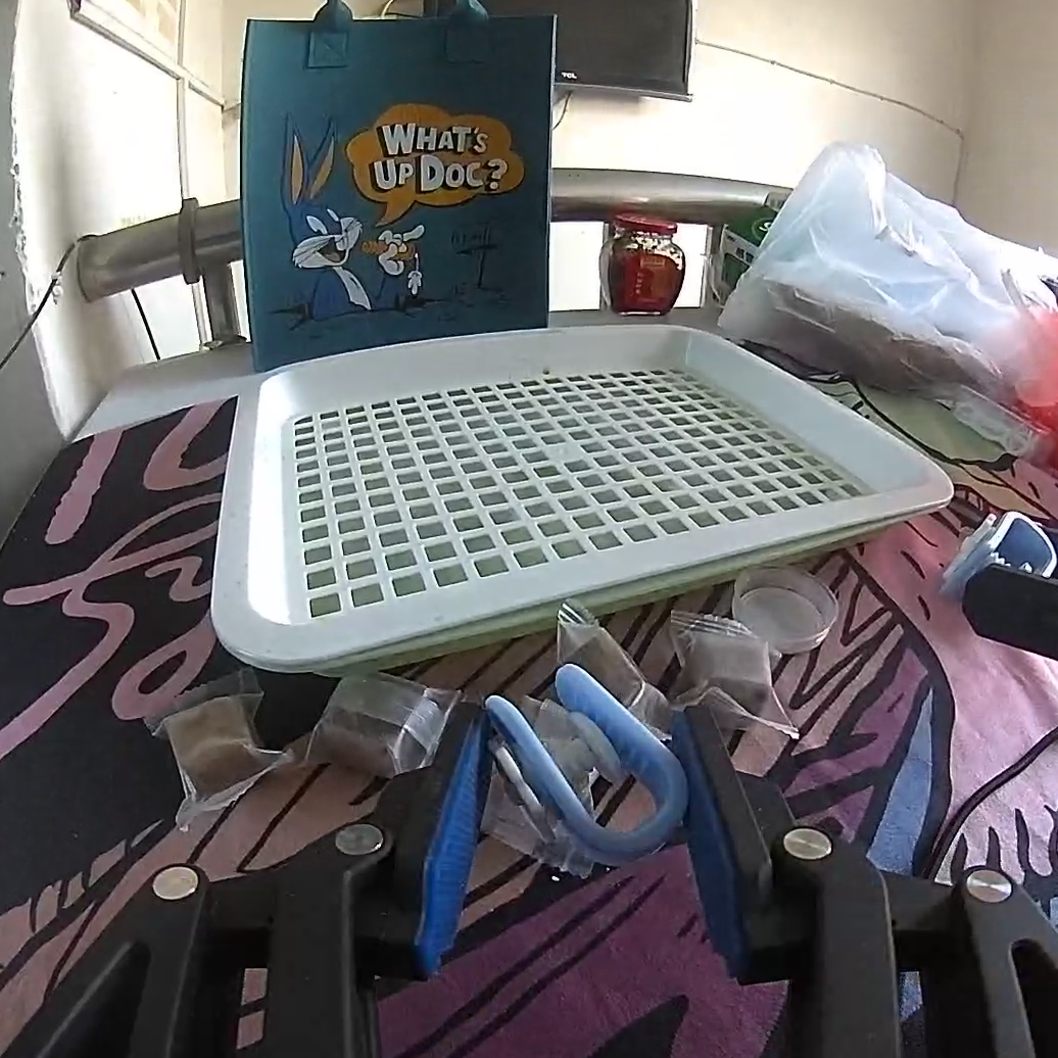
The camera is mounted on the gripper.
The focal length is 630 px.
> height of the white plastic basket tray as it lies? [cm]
3.7 centimetres
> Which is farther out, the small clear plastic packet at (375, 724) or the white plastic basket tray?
The white plastic basket tray
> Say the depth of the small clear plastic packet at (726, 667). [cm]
18.7 centimetres
